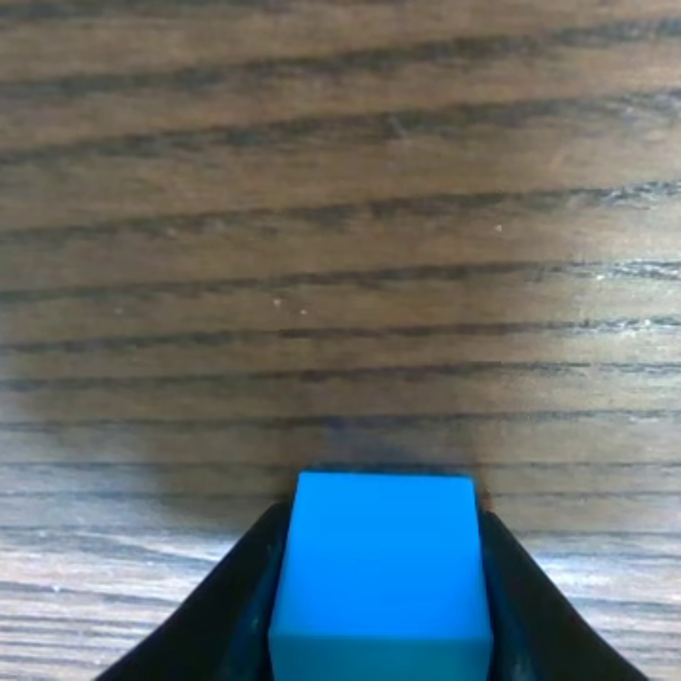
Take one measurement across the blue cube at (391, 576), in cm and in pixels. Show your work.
Physical size ≈ 2.5 cm
Edge pixels: (282, 576), (483, 576)
Size in pixels = 483 − 282 = 201 px
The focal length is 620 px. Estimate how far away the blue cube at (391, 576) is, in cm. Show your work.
Depth = focal length × physical size ÷ size in pixels = 620 × 2.5 ÷ 201 = 7.7 cm
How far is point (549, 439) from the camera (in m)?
0.090
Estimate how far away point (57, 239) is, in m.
0.076
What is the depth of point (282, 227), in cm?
7.5
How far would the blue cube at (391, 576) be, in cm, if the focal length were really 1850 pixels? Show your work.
Depth = focal length × physical size ÷ size in pixels = 1850 × 2.5 ÷ 201 = 23.0 cm
